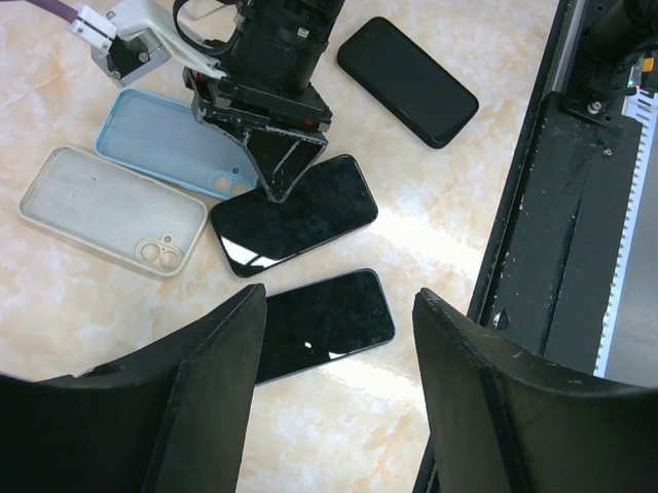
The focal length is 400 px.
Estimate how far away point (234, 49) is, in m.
0.255
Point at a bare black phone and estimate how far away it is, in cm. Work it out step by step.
Location: (428, 100)
Opposite edges: (354, 33), (460, 129)
Size in pixels = sqrt((460 - 354)^2 + (129 - 33)^2) = 143 px
Real size ≈ 15.1 cm
Depth = focal length * real size / size in pixels = 400 * 15.1 / 143 = 42.2 cm
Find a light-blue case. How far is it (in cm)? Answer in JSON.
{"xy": [151, 136], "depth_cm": 37.5}
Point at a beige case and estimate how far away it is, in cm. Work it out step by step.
Location: (115, 211)
Opposite edges: (34, 178), (194, 244)
Size in pixels = sqrt((194 - 34)^2 + (244 - 178)^2) = 173 px
Real size ≈ 15.4 cm
Depth = focal length * real size / size in pixels = 400 * 15.4 / 173 = 35.6 cm
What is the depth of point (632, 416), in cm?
4.2
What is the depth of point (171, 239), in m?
0.360
